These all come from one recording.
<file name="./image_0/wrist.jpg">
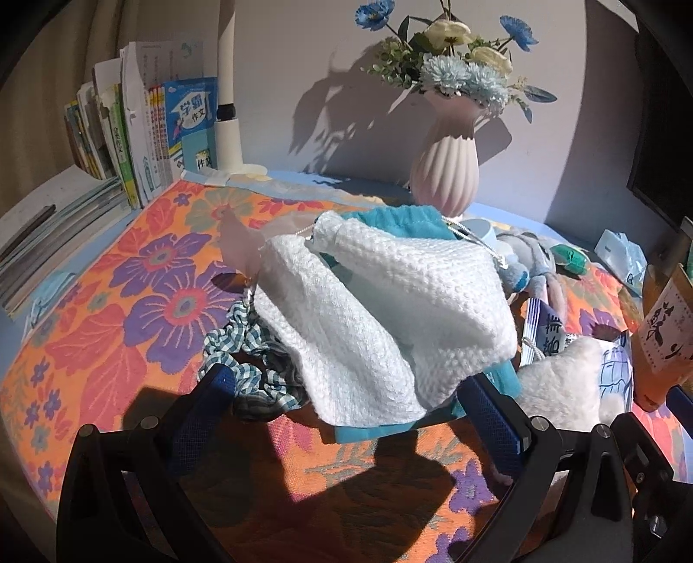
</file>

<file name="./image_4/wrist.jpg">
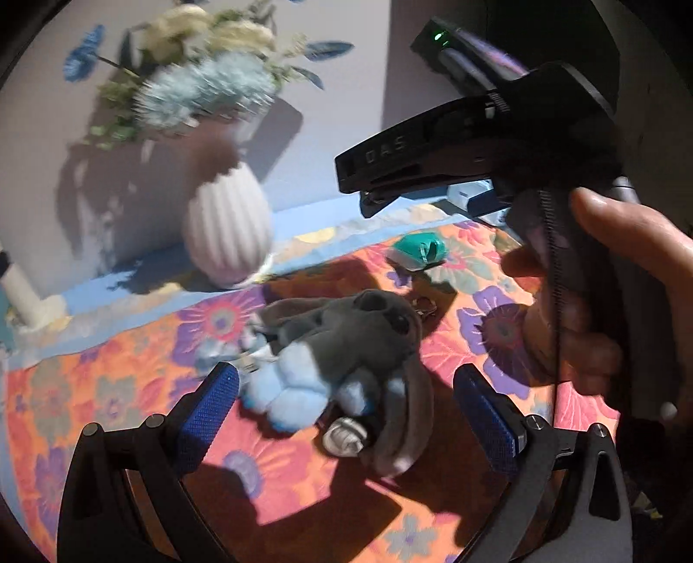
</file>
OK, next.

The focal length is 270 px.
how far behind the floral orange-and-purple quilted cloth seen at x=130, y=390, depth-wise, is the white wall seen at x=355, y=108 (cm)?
Approx. 14.6 centimeters
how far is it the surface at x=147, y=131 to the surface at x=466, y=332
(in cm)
Approx. 30.7 centimeters
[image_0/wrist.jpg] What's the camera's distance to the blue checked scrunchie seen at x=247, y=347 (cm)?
Approx. 13.2 centimeters
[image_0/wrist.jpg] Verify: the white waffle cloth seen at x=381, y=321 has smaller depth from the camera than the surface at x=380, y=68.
Yes
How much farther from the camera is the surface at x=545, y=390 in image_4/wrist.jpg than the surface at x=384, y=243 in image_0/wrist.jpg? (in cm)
7.2 centimeters
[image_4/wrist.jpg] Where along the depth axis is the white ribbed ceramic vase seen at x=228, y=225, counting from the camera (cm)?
Approx. 20.5 centimeters
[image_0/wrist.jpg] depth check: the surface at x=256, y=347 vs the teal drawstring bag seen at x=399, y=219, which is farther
The teal drawstring bag seen at x=399, y=219
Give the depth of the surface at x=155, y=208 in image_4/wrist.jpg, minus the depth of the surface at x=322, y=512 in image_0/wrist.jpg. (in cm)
18.8 centimeters
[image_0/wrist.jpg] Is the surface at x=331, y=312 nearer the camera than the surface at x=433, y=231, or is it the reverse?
The surface at x=331, y=312
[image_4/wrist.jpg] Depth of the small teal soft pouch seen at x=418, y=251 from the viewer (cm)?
Approx. 25.2 centimeters
